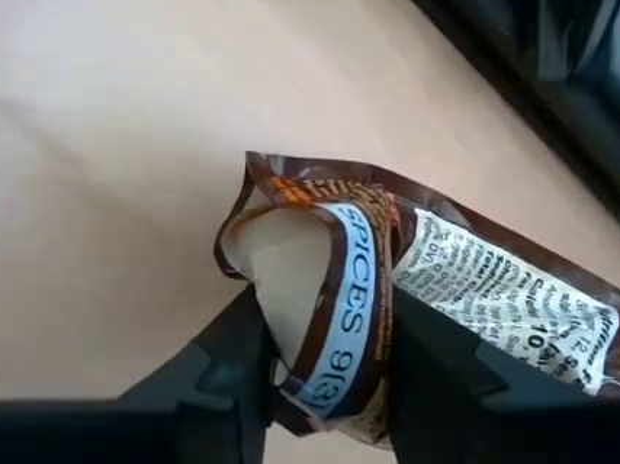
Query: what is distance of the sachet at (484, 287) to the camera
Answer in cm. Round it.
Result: Looks like 11 cm.
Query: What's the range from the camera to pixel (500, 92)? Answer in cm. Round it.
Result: It's roughly 16 cm from the lens.
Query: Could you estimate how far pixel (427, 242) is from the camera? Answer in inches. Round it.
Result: Looks like 4 in.
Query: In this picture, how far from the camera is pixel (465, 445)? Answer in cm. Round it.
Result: Pixel (465, 445) sits about 6 cm away.
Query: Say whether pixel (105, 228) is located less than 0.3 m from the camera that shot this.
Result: Yep
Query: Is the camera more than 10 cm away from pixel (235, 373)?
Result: Nope
